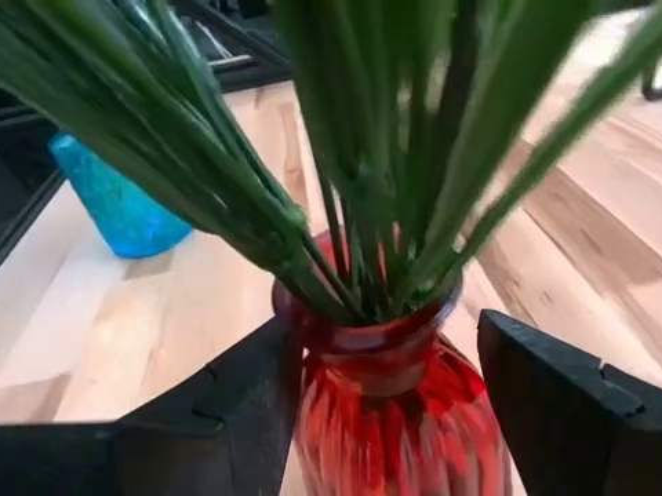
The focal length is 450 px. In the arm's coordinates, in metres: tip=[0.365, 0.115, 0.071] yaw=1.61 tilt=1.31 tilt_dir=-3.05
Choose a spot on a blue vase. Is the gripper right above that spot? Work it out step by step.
Blue vase: at (142, 229)
Going straight down, the gripper lands at: (433, 492)
Gap right in the picture ~ -0.165 m
Gap up in the picture ~ 0.169 m
Picture right, in the arm's axes = (cos(yaw), sin(yaw)) = (cos(1.61), sin(1.61)) = (-0.039, 0.999)
Picture up, in the arm's axes = (-sin(yaw), cos(yaw)) = (-0.999, -0.039)
Move = gap right * picture right + gap up * picture up = -0.165 * (-0.039, 0.999) + 0.169 * (-0.999, -0.039) = (-0.162, -0.171) m
New position = tip + move = (0.365, 0.115) + (-0.162, -0.171) = (0.203, -0.056) m
Length of the move = sqrt((-0.162)**2 + (-0.171)**2) = 0.236 m
Lined up (within 0.02 m)? 0.236 >= 0.02, so no
